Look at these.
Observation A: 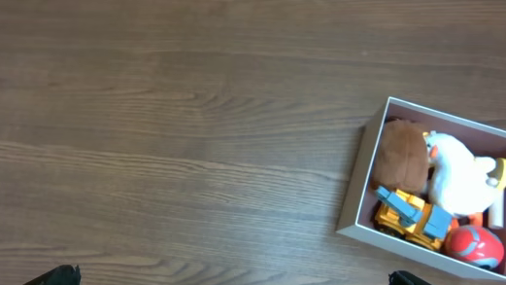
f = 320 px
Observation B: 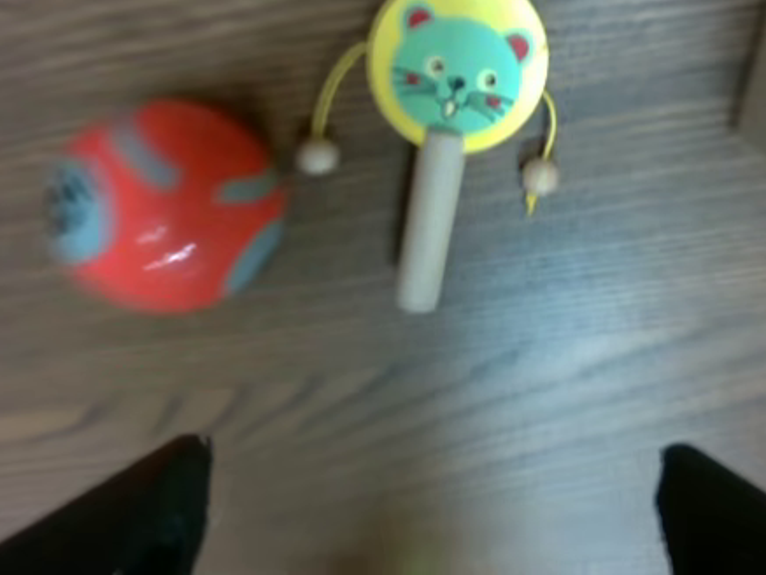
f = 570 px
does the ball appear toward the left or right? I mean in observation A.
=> right
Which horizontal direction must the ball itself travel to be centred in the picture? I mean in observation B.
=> right
